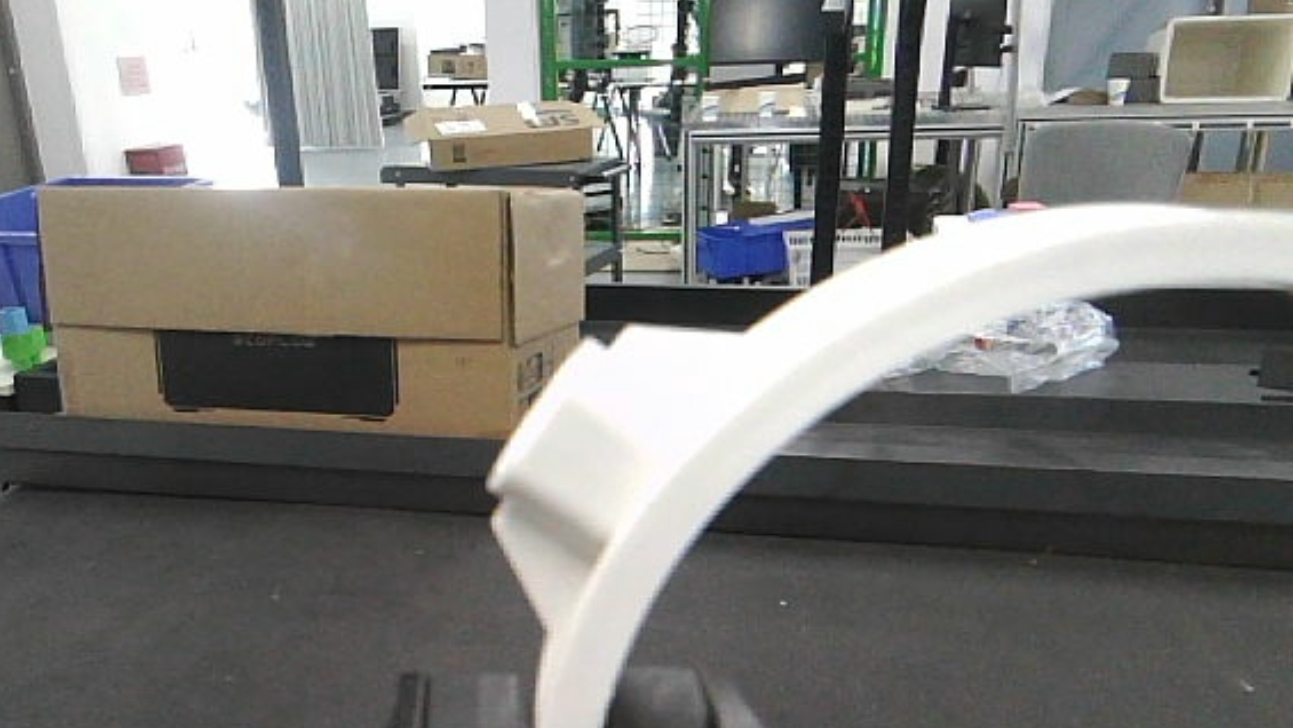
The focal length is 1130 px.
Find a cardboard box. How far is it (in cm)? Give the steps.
Pixel: (415, 312)
Edge pixels: (53, 312), (582, 312)
Apparent size = 582 - 53 = 529 px
Real size: about 49.4 cm
Depth = focal length * real size / apparent size = 1130 * 49.4 / 529 = 105.5 cm
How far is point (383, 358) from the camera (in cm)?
100.4
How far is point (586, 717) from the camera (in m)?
0.089
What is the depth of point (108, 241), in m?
1.030
